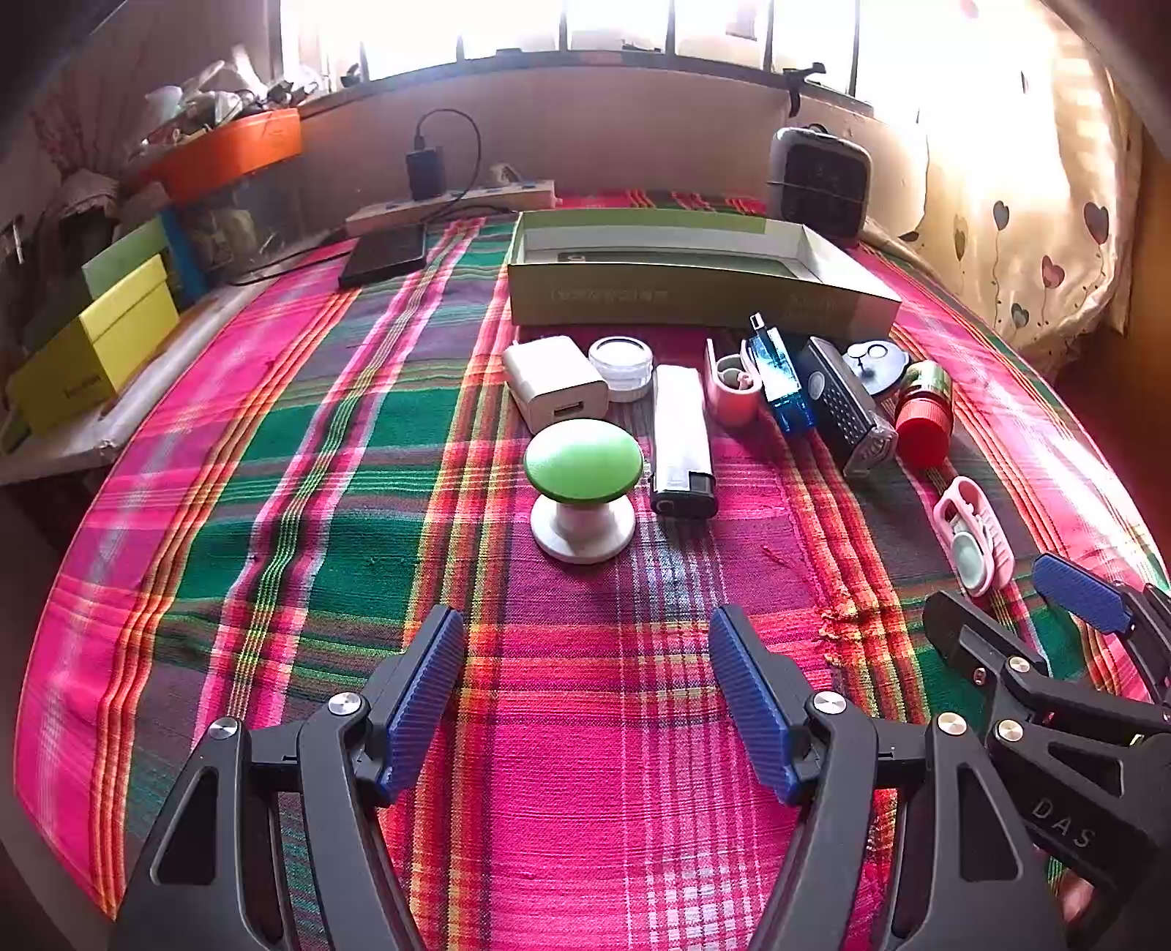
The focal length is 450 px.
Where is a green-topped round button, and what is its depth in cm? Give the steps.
Position in the image: (579, 460)
Endpoints: (525, 462), (642, 462)
Apparent span = 642 − 525 = 117 px
Physical span ≈ 3.2 cm
Depth = focal length × physical span / apparent span = 450 × 3.2 / 117 = 12.3 cm
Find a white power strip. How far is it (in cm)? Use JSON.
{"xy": [526, 196], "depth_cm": 42.7}
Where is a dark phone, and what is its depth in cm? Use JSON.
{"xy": [392, 252], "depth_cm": 32.5}
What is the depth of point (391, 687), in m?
0.079
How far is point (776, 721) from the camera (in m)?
0.069
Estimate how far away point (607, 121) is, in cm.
44.3
